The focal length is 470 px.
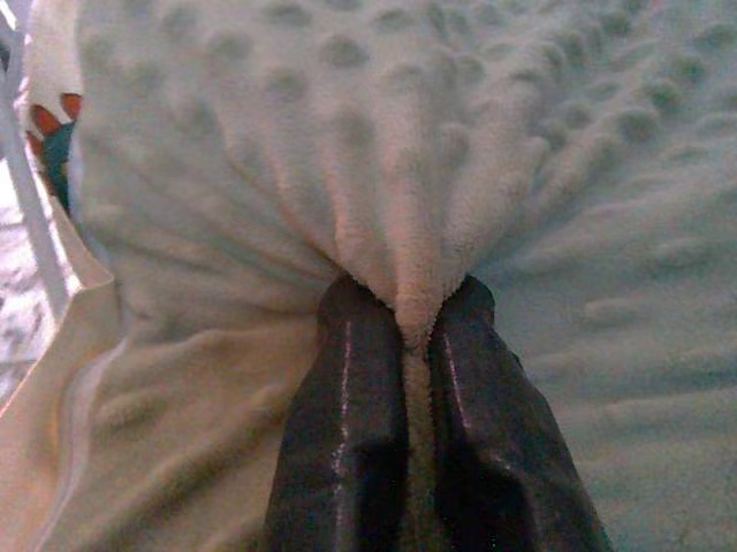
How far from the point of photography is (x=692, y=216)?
0.10m

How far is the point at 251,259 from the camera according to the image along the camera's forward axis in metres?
0.10

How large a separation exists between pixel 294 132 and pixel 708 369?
9.3 cm

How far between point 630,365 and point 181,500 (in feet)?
0.29

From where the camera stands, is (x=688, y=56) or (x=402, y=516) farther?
(x=688, y=56)

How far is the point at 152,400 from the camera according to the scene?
90 mm

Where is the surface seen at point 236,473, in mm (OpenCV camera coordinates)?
(-25, 35, 85)

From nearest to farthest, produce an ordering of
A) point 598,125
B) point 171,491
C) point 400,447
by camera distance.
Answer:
point 400,447, point 171,491, point 598,125

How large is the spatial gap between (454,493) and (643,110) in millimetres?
110

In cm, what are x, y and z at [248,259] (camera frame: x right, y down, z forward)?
(-2.7, -0.4, 10.0)

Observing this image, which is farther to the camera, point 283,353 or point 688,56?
point 688,56

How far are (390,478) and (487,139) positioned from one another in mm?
71

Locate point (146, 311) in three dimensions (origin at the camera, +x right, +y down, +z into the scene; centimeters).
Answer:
(-4.9, 0.7, 10.0)

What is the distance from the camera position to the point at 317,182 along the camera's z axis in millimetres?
90

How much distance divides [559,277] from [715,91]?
0.253 feet

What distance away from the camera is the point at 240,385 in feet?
0.31

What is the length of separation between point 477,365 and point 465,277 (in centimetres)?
2.2

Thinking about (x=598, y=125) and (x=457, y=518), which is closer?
(x=457, y=518)

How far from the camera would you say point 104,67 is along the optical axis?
107 millimetres

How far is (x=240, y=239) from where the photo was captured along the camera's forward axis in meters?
0.10

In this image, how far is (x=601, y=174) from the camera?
0.11 m

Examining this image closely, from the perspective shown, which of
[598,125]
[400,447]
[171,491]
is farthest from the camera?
[598,125]

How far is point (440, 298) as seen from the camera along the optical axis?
0.07 meters
